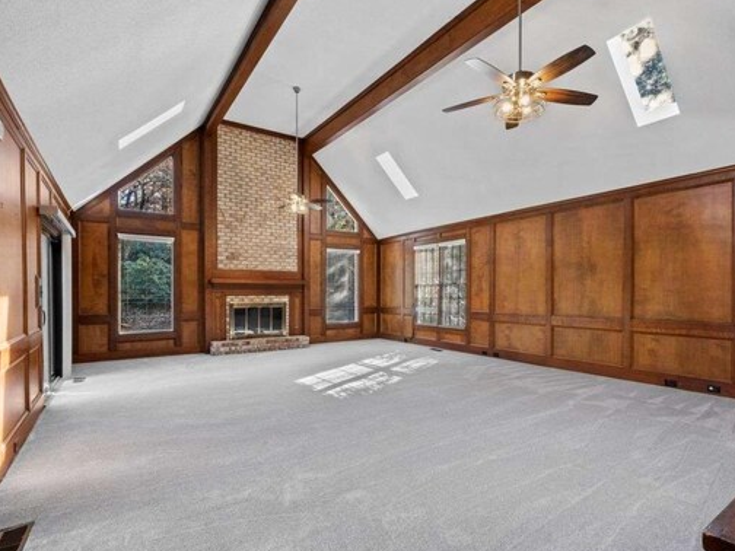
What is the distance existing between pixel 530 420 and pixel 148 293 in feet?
22.7

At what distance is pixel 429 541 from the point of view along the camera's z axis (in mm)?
1952

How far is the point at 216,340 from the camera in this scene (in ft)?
26.8

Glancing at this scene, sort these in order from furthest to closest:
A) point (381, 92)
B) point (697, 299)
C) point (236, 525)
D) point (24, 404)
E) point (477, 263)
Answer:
point (477, 263) > point (381, 92) > point (697, 299) > point (24, 404) > point (236, 525)

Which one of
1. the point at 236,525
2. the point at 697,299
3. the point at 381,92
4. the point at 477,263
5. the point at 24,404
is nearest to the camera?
the point at 236,525

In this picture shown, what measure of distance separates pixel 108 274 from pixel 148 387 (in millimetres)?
3047

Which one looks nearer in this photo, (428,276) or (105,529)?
(105,529)

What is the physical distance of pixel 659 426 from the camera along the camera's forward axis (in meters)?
3.50

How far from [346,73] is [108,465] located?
5578 mm

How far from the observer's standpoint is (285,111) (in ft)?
25.5

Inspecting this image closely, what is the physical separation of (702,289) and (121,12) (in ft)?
20.8

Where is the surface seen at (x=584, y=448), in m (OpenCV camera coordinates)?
(1.69, 1.35, 3.05)

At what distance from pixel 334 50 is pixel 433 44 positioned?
1329mm

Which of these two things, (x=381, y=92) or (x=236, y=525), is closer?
(x=236, y=525)

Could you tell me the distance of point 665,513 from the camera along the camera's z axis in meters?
2.12

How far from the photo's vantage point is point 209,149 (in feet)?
27.0

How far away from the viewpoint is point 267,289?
8.77 m

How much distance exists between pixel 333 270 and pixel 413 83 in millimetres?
5109

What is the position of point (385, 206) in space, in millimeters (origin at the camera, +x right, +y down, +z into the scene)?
(433, -1538, 9192)

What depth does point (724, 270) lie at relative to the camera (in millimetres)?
4551

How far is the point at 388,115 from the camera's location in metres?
6.88

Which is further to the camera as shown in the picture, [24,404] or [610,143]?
[610,143]

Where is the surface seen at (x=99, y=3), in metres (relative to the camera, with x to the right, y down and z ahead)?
(-1.66, -1.70, 2.73)
